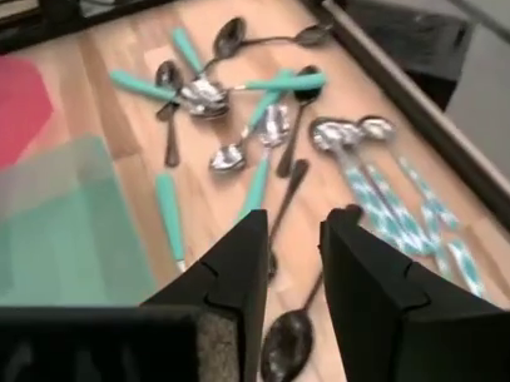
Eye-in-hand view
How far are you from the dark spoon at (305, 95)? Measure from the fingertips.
That's about 44.7 cm.
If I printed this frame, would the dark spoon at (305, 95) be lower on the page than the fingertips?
No.
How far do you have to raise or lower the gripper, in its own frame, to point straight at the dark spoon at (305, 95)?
You'd move 5.7 cm down.
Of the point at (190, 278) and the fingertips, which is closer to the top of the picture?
The fingertips are nearer the top of the picture than the point at (190, 278).
